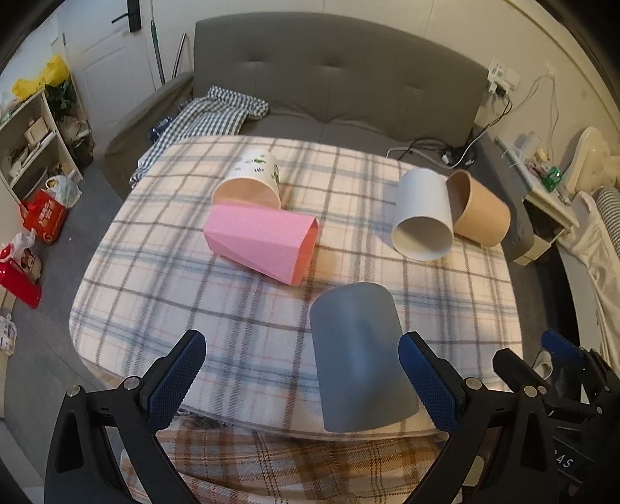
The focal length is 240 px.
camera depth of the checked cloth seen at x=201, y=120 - 639 mm
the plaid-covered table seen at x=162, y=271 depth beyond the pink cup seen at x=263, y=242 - 37 mm
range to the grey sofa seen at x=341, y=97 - 698 mm
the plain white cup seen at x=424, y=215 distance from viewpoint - 205 mm
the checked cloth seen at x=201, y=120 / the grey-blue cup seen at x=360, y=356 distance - 826 mm
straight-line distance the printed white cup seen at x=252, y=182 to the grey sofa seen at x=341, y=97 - 748 mm
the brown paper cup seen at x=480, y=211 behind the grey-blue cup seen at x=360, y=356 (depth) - 87 mm
